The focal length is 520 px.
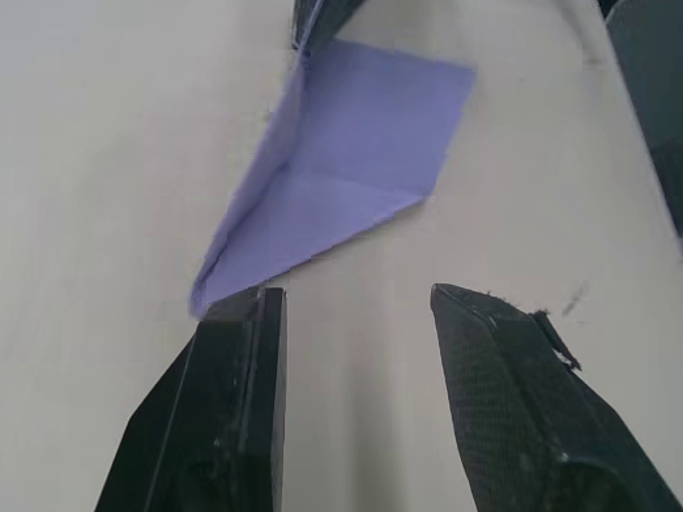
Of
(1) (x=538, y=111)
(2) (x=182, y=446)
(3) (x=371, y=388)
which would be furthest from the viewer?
(1) (x=538, y=111)

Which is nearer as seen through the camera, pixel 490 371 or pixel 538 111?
pixel 490 371

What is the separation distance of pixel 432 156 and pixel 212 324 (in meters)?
0.17

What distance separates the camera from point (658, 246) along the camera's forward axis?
20.3cm

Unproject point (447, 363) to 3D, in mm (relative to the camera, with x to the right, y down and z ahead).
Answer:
(19, 20, 96)

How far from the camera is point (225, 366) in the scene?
0.07 meters

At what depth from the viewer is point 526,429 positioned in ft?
0.21

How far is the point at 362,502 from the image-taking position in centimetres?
16.2

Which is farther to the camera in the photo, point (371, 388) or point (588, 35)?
point (588, 35)

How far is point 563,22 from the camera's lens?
27.6 centimetres

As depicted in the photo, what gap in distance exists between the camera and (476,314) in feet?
0.26

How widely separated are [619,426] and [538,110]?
210mm

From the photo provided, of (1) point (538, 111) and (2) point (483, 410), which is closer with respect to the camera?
(2) point (483, 410)

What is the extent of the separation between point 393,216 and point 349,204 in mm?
19

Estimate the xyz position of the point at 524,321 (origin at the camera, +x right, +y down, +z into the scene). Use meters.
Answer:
(0.026, 0.010, 0.076)

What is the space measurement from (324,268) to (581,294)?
0.10 metres

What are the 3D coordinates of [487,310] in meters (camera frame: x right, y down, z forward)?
(0.022, 0.008, 0.081)

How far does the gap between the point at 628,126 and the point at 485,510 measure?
0.708 feet

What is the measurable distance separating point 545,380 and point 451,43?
0.800ft

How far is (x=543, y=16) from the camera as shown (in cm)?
28.0

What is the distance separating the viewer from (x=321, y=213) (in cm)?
21.0

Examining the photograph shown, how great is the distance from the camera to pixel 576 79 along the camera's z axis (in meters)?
0.26

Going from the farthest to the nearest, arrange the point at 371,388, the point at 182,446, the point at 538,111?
the point at 538,111 > the point at 371,388 > the point at 182,446
